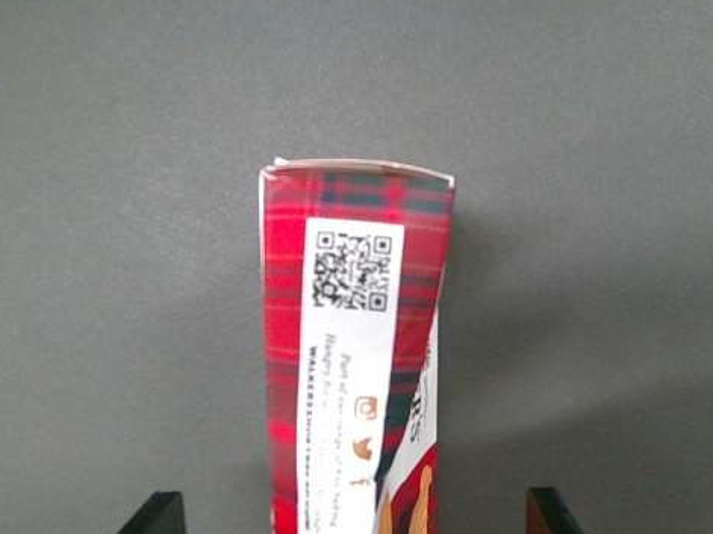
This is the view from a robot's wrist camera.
> What is the distance between the camera and the red cookie box at <356, 419>?
Options: 5 cm | 3 cm | 11 cm | 22 cm
11 cm
> Between the red cookie box at <356, 419> and the spot at pixel <208, 262>, how far is it?
Options: 19 cm | 13 cm
13 cm
> Could you tell me how far apart the spot at pixel <460, 209> and the spot at pixel <252, 329> really are?
Options: 26 cm | 15 cm | 9 cm
9 cm
> What's the depth of the spot at pixel <252, 329> in this frame?
Options: 32 cm | 22 cm
22 cm
> ok so the spot at pixel <361, 327> and the spot at pixel <161, 97>, which one is further away from the camera in this shot
Options: the spot at pixel <161, 97> | the spot at pixel <361, 327>
the spot at pixel <161, 97>
> Tell me the distance from the viewpoint to the spot at pixel <208, 262>.
Options: 23 cm | 41 cm
23 cm
> I want to know how far the spot at pixel <448, 316> is from the camera.
Options: 50 cm | 14 cm | 33 cm | 22 cm
22 cm
> Camera distance of the spot at pixel <671, 329>?
Options: 12 cm | 21 cm | 7 cm
21 cm
